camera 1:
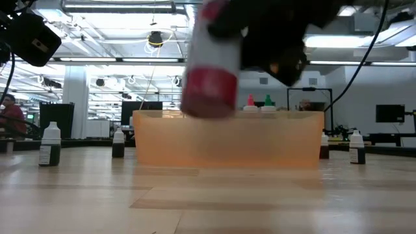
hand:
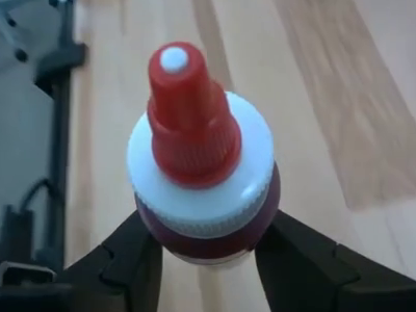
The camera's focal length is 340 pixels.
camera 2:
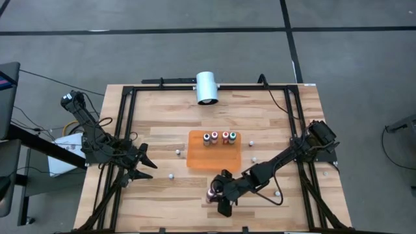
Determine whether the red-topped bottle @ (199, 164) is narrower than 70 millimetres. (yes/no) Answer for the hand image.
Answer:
Yes.
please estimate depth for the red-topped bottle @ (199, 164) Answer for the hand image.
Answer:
The camera depth at the red-topped bottle @ (199, 164) is 62 millimetres.
